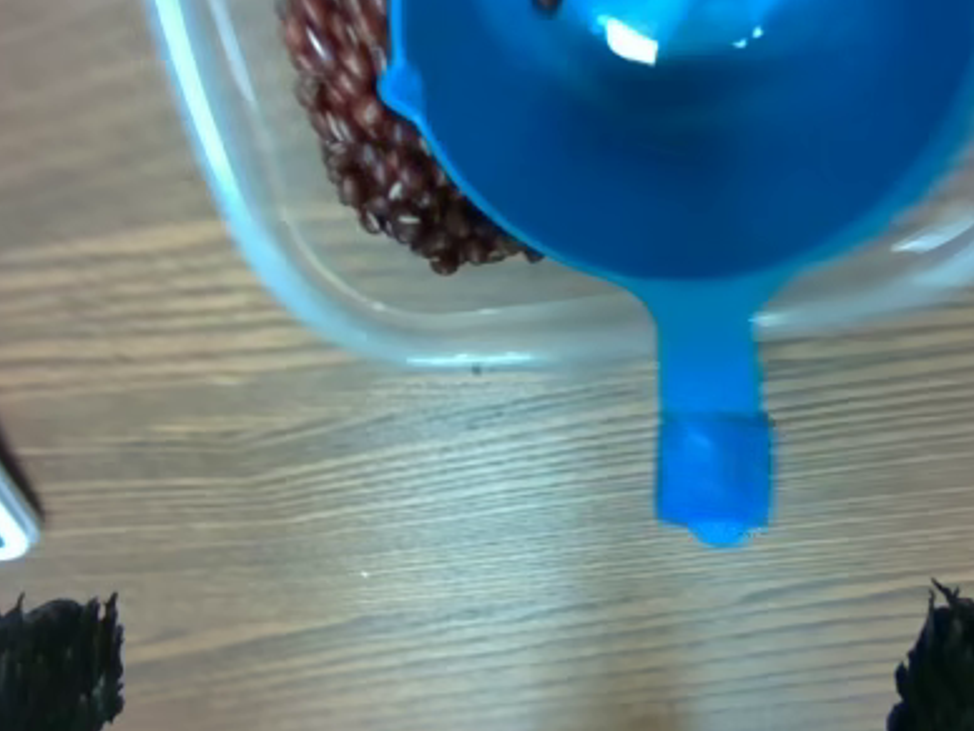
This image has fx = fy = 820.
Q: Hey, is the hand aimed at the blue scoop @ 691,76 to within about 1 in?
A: No
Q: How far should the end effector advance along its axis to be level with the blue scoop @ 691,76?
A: Close to 4.4 in.
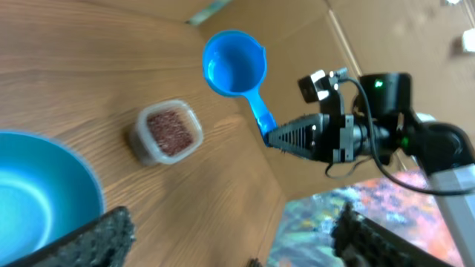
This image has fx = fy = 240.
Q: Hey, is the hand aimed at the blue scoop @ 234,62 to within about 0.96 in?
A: Yes
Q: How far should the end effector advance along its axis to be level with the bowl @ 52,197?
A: Close to 6.1 in.
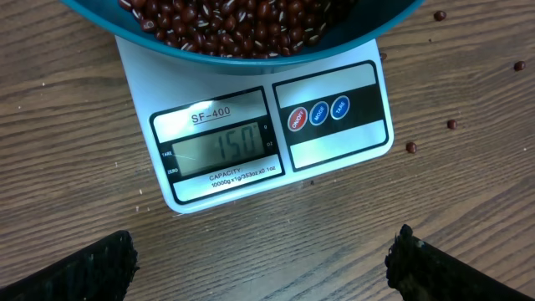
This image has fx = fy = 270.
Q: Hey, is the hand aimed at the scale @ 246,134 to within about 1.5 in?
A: Yes
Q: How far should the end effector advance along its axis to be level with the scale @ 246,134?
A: Close to 3.2 in.
